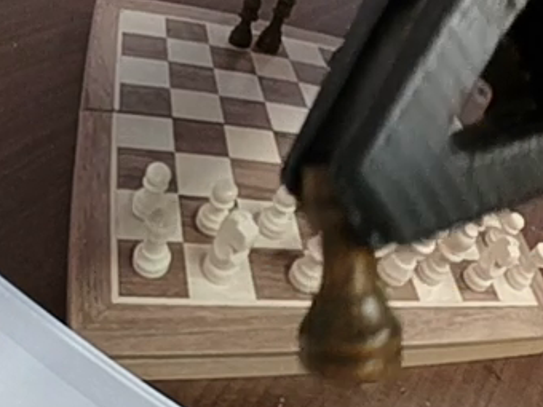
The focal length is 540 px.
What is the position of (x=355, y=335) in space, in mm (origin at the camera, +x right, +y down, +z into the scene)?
(12, 19, 75)

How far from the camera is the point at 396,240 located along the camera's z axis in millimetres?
72

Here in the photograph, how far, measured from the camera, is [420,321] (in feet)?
0.86

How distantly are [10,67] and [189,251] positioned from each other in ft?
0.64

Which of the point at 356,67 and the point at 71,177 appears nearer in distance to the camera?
the point at 356,67

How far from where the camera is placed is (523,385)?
0.29m

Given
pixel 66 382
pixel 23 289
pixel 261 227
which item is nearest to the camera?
pixel 66 382

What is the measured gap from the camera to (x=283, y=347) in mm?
228

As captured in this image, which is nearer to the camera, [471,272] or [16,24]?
[471,272]

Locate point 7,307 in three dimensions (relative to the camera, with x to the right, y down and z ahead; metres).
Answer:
(-0.103, 0.037, 0.189)

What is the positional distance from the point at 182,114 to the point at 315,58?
5.69 inches

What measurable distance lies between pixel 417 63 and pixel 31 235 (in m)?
0.23

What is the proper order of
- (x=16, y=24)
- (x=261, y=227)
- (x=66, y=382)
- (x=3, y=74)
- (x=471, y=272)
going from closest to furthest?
(x=66, y=382) < (x=261, y=227) < (x=471, y=272) < (x=3, y=74) < (x=16, y=24)

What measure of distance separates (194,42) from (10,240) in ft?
0.63

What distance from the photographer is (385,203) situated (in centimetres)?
7.0

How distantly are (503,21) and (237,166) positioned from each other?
0.749ft

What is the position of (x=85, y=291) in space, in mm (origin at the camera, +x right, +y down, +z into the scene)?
(-77, 35, 212)

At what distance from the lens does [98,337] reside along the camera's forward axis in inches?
7.92

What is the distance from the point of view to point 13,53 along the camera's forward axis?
0.34 m

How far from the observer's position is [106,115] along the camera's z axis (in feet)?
0.93

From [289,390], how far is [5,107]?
23.3 centimetres

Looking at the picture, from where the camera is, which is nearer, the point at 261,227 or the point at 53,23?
the point at 261,227

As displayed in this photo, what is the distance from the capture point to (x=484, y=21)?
0.07m
